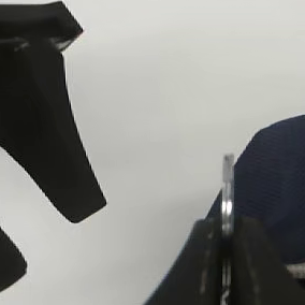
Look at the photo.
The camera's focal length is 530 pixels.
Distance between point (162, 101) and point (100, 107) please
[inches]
Looks like 2.5 inches.

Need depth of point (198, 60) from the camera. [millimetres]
Depth: 599 millimetres.

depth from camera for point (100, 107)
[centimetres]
Somewhere near 56.1 centimetres.

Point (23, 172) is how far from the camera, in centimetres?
It's 50.8 centimetres away.

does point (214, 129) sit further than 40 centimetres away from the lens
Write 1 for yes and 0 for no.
1

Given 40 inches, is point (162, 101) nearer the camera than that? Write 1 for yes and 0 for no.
1

